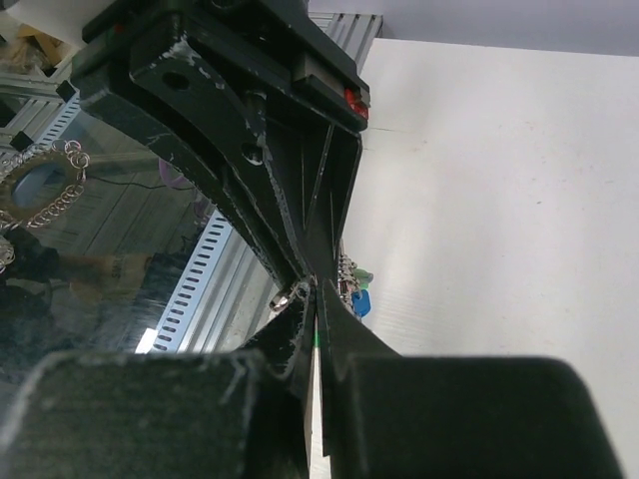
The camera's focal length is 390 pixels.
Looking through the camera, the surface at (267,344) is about eight centimetres away.
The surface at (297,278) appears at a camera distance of seventeen centimetres.
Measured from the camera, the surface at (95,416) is three centimetres away.
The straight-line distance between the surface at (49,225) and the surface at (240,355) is sixty-four centimetres.
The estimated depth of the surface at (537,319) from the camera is forty centimetres.
